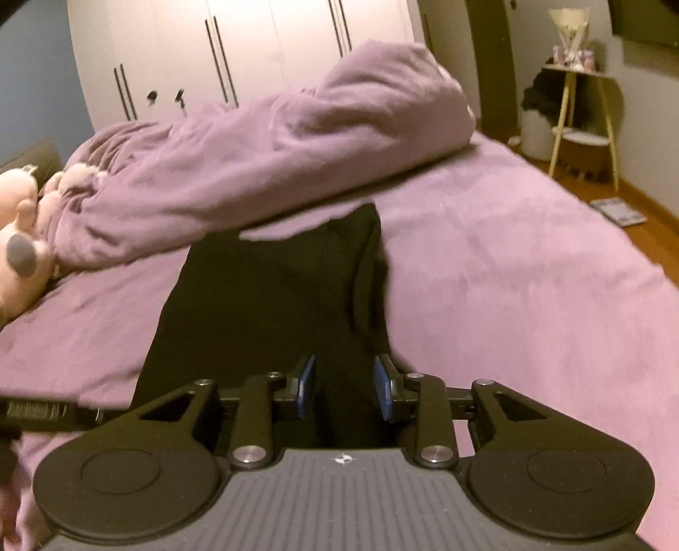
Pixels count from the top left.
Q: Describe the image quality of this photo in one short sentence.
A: The photo is somewhat soft and grainy, but the main objects are clear.
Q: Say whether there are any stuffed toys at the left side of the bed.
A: Yes, there are plush toys there.
Q: The small side table at (x=581, y=137) is how far from the camera, in meters? Just the number.
A: 1.29
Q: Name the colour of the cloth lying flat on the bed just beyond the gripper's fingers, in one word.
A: Black
